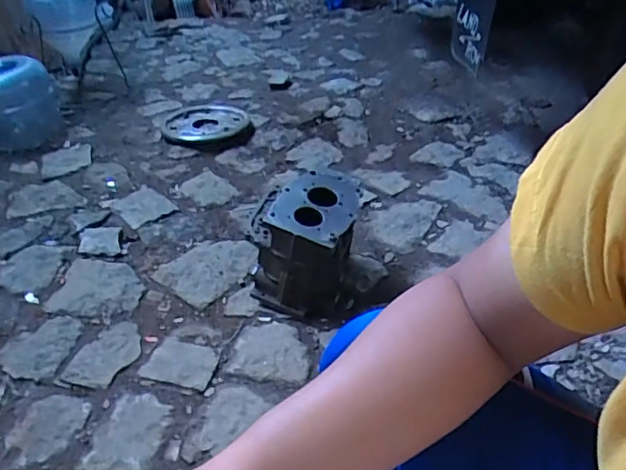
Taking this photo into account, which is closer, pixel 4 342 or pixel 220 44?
pixel 4 342

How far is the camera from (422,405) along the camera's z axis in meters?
0.39

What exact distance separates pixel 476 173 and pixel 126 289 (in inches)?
40.20

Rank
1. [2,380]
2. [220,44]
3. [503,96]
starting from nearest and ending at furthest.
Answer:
[2,380], [503,96], [220,44]

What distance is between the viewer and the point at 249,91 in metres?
2.04

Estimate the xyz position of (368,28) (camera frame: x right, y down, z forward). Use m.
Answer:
(0.269, -0.998, 2.663)

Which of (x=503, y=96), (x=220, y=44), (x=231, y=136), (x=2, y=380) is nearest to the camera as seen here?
(x=2, y=380)

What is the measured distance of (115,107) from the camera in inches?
72.17

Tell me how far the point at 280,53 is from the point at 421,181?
101.3cm

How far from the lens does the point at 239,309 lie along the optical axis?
3.966 feet

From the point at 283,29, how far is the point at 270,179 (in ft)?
3.75

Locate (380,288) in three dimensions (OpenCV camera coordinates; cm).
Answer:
(15.6, 12.3, 126.8)

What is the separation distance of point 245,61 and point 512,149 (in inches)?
44.09

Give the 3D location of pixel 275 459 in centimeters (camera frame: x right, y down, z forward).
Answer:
(-2.4, 14.0, 34.4)

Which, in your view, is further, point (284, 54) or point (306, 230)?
point (284, 54)

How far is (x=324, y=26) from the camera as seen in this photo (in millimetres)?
2649

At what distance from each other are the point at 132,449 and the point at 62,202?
745 mm

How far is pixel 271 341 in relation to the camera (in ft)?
3.71

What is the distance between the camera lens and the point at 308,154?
1733 millimetres

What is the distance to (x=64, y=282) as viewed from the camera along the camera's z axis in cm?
123.1

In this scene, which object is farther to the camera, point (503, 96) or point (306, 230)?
point (503, 96)

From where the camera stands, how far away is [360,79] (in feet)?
7.13

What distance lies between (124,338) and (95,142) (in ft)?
2.48
